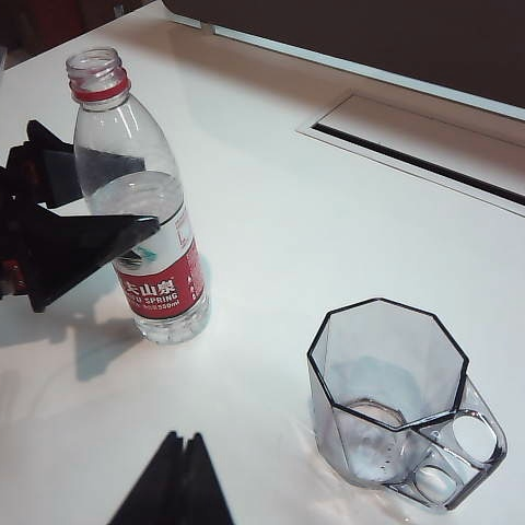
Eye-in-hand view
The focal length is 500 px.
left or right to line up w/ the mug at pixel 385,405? For the mug at pixel 385,405, it's right.
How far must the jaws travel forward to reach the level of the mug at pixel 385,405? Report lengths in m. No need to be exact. Approx. 0.19 meters.
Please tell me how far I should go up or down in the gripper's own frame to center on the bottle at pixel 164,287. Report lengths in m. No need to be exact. It's 0.12 meters down in the gripper's frame.
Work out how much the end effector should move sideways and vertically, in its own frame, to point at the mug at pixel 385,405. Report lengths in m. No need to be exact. Go 0.11 meters right and 0.19 meters down.
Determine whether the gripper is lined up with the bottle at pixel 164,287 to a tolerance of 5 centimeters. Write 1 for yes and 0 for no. 0
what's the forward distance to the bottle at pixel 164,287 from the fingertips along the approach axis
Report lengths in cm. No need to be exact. Around 22 centimeters forward.
